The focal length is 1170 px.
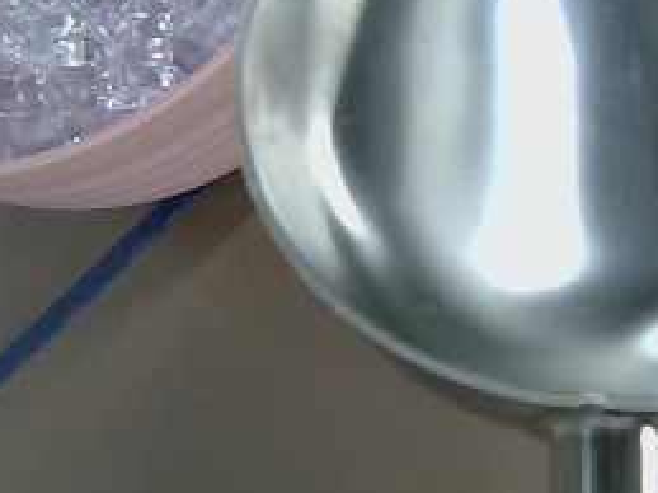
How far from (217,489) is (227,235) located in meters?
0.09

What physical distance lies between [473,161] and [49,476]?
0.27 m

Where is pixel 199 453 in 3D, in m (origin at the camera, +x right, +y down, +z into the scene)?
(-0.040, 0.066, 0.383)

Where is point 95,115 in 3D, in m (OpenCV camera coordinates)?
(-0.070, -0.040, 0.378)

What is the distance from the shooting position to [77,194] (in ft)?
1.14

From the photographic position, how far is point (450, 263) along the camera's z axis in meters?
0.17

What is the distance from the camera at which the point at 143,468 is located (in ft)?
1.27

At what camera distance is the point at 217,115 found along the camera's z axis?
0.33 metres

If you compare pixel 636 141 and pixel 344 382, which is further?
pixel 344 382

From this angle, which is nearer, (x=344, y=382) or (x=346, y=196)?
(x=346, y=196)

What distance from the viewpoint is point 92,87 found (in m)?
0.38

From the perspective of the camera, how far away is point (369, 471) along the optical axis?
0.36m

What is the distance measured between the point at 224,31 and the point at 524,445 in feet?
0.51

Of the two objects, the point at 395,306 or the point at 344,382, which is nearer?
the point at 395,306

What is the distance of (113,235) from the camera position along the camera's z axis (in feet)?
1.40

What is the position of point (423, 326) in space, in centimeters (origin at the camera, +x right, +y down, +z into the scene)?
(1.3, 1.1, 16.6)

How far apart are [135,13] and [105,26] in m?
0.01

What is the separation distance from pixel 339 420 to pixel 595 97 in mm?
213

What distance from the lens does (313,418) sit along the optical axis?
37.2cm

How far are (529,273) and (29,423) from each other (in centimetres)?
27.8

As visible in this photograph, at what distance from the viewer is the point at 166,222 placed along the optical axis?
41.9cm
